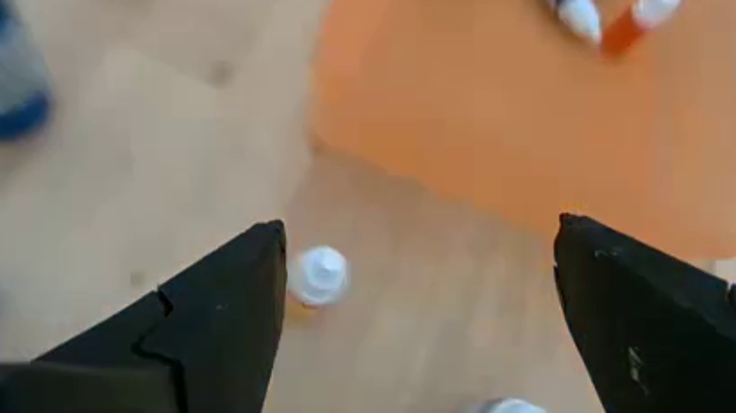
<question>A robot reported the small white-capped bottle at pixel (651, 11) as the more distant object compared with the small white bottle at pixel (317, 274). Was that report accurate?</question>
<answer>Yes</answer>
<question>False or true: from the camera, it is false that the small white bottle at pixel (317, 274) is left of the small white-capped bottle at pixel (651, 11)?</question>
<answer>False</answer>
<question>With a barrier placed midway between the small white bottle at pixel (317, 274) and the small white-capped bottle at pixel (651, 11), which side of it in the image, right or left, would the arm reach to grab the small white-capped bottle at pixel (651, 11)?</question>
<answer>Right</answer>
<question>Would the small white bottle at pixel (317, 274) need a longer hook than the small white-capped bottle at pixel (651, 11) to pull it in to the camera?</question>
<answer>No</answer>
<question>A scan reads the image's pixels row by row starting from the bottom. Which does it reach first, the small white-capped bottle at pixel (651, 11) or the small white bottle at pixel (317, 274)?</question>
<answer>The small white bottle</answer>
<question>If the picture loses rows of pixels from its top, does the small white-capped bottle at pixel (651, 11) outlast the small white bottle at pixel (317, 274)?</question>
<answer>No</answer>
